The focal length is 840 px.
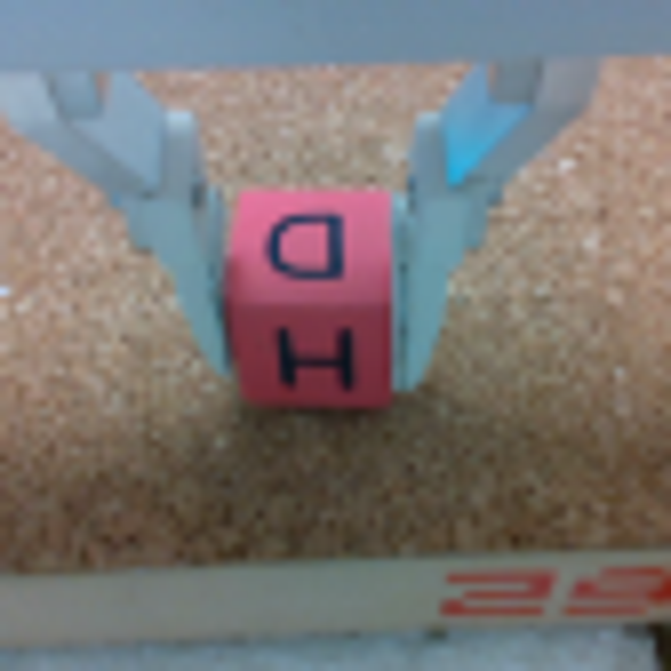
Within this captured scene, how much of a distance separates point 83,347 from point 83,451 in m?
0.026

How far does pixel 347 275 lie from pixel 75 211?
8.3cm

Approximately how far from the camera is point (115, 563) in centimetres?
17.1

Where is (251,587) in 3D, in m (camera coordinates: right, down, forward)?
(-0.020, 0.053, 0.179)

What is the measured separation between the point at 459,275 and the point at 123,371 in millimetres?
81

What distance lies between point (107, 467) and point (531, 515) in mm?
89

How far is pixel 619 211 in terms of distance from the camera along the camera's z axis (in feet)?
0.682

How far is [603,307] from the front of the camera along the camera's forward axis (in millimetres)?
195

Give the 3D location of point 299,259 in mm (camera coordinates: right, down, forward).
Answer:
(-9, -16, 170)

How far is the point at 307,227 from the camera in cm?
17.3

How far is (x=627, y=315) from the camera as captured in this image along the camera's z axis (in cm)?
19.4

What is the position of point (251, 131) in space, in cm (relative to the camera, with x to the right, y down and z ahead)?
(-2.4, -5.3, 21.7)

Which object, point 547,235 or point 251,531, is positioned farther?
point 547,235

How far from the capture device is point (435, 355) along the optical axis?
0.191 metres

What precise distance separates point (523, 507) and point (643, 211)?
8.3 centimetres

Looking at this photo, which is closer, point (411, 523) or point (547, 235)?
point (411, 523)

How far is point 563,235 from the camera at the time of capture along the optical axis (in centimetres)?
20.5

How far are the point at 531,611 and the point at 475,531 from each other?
0.036 m

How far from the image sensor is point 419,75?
225 millimetres

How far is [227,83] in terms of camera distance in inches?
8.88
